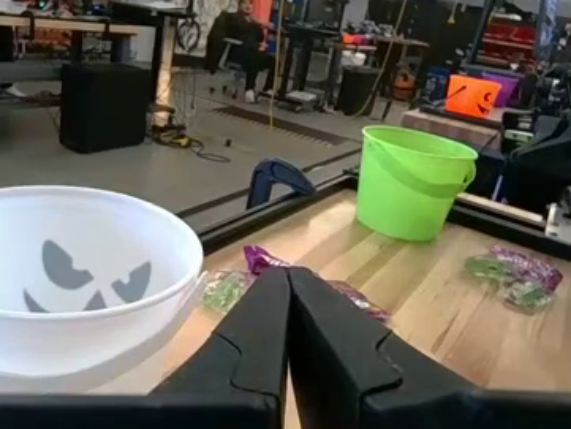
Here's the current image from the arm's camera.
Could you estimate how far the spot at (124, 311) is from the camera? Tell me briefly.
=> Depth: 21 cm.
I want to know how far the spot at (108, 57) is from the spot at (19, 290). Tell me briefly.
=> roughly 438 cm
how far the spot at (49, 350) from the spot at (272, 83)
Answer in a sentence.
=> It comes to 583 cm.
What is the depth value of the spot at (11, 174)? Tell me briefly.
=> About 290 cm from the camera.
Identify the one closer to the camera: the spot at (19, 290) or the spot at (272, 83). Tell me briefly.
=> Should be the spot at (19, 290).
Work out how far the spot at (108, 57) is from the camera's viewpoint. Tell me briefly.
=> Maybe 424 cm.
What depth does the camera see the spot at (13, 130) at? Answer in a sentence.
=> That's 370 cm.
